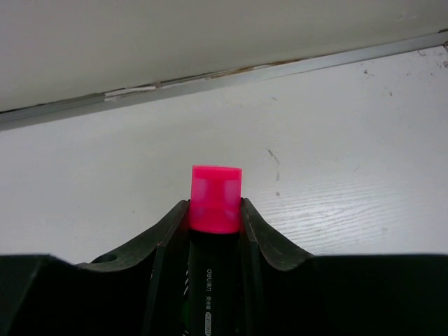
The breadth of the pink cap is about one inch.
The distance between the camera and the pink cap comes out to five inches.
